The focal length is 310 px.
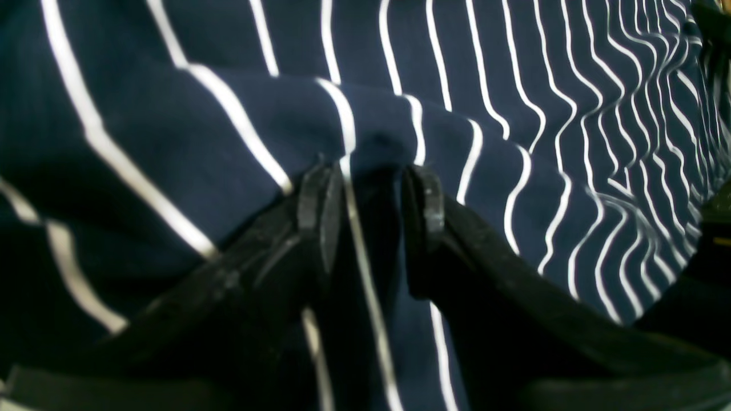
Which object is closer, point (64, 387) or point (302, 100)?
point (64, 387)

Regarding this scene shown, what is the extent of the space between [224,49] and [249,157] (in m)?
0.031

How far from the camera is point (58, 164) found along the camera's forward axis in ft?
0.234

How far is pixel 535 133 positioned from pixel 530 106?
14mm

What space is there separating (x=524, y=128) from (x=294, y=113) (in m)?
0.116

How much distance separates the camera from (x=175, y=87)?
8.1cm

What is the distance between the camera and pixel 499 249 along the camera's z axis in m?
0.071

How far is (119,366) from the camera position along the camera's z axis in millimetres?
49

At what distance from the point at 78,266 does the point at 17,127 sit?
3.5 cm

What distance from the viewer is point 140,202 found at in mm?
77

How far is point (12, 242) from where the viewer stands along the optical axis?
2.80 inches

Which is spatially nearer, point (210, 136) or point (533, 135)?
point (210, 136)

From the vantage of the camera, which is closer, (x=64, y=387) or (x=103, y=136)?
(x=64, y=387)

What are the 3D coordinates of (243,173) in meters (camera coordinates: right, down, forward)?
(-0.037, -0.010, 0.088)

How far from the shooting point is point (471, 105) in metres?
0.136

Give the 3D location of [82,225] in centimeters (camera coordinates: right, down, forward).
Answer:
(-7.2, 0.4, 7.6)

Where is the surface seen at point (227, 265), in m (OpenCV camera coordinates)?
(-0.032, 0.012, 0.068)

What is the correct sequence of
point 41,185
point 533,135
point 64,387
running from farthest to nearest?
point 533,135, point 41,185, point 64,387

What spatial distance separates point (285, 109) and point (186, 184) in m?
0.034

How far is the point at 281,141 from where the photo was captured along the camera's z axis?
93 mm

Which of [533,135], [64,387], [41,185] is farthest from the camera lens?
[533,135]

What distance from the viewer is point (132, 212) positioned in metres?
0.077
